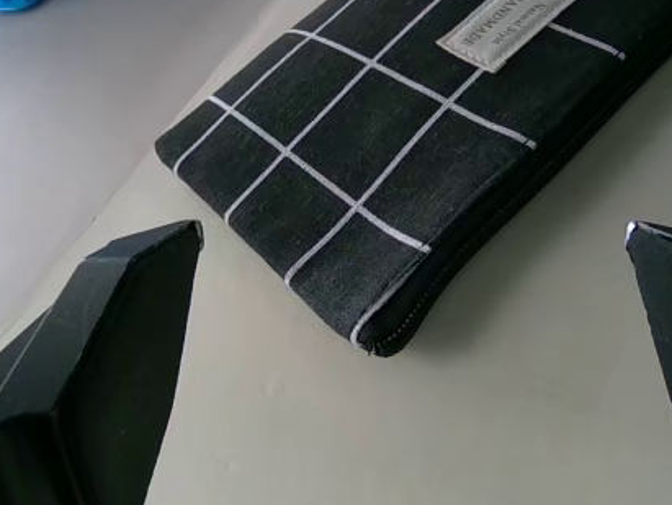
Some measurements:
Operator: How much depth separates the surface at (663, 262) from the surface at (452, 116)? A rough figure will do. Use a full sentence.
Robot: With the surface at (663, 262) set to zero depth, the surface at (452, 116) sits at 10cm.
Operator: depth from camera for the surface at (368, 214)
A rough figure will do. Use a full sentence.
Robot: The camera sees the surface at (368, 214) at a depth of 18cm.
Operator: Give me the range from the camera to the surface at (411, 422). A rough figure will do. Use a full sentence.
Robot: In this image, the depth of the surface at (411, 422) is roughly 16cm.
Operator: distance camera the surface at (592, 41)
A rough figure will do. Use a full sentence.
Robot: The camera depth at the surface at (592, 41) is 18cm.
